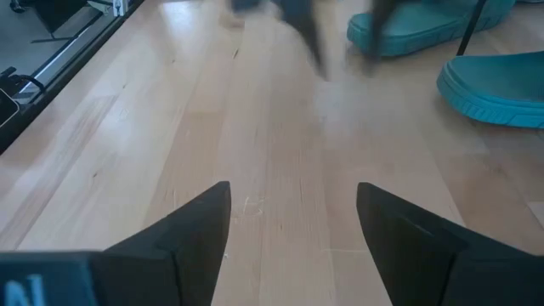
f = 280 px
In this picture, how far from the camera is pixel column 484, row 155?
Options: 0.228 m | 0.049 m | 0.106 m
0.228 m
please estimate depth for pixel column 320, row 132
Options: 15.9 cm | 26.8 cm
26.8 cm
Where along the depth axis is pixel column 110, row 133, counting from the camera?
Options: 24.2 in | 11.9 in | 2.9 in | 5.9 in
11.9 in
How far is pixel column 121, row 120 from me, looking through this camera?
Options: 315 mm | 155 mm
315 mm
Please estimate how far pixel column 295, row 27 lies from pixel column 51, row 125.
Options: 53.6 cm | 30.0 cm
30.0 cm
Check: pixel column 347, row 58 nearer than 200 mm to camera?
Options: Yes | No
No
